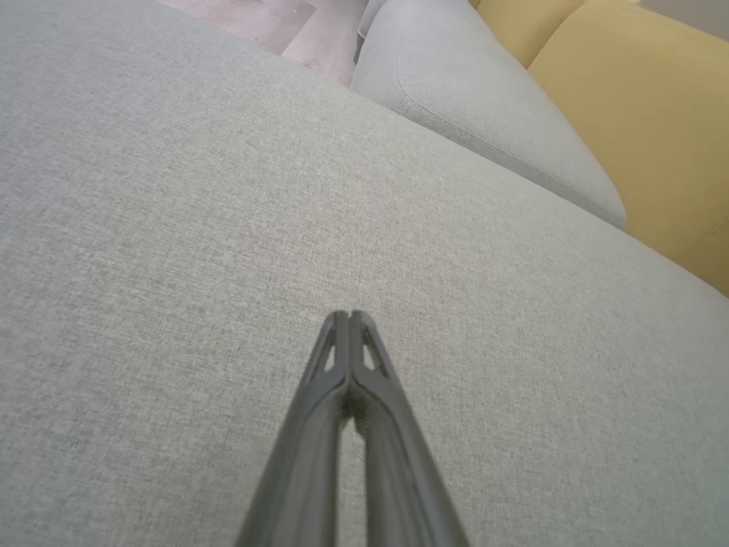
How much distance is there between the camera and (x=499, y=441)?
7.09 inches

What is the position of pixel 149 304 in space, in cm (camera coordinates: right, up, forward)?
(-8.7, -1.2, 14.6)

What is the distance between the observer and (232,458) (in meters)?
0.128

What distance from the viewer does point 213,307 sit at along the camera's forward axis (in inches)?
6.16

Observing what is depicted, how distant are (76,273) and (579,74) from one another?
1.440 m

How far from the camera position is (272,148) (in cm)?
24.4

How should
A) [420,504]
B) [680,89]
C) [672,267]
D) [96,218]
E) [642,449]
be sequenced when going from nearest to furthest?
[420,504]
[96,218]
[642,449]
[672,267]
[680,89]

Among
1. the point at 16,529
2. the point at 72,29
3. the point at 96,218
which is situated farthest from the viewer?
the point at 72,29

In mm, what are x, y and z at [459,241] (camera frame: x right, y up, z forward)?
(67, 23, 267)

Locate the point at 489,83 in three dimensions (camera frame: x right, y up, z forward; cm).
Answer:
(25.3, 38.5, 77.5)

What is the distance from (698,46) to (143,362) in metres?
1.246

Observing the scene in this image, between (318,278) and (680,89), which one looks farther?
(680,89)

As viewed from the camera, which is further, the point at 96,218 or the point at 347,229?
the point at 347,229

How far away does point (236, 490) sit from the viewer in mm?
124

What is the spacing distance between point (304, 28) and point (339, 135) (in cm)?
177.2

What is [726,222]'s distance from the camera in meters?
0.660

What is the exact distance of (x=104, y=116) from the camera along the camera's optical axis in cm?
19.9

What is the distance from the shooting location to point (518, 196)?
37.9 centimetres

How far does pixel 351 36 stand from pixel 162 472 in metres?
2.295

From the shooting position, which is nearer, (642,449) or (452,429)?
(452,429)

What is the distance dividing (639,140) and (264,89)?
927mm

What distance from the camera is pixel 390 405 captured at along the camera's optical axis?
0.071 m

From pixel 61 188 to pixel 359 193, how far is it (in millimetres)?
163
